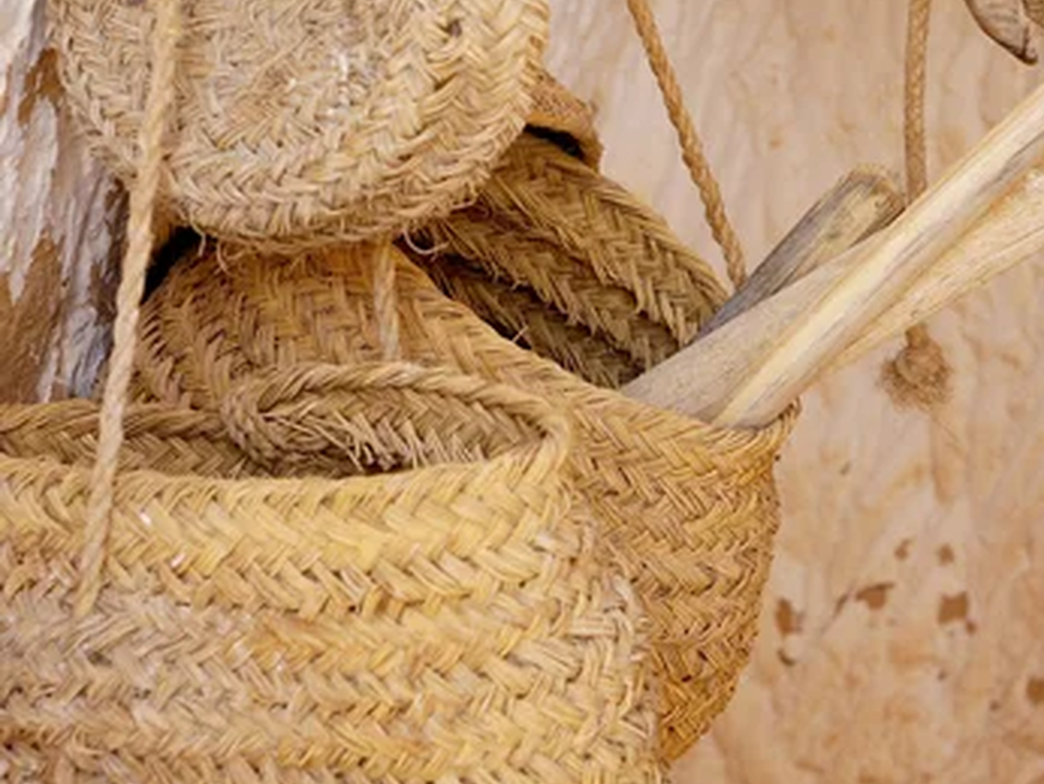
[request] How far off is the hanging rope near (918, 348) from the thin twisted cord near (167, 55)?
[reply] 0.56 m
[request] Which is more close to camera, the thin twisted cord near (167, 55) or the hanging rope near (918, 348)?
[reply] the thin twisted cord
[request] Along the viewing direction, how far away is the wooden stick near (816, 239)?
[reply] 1.46 m
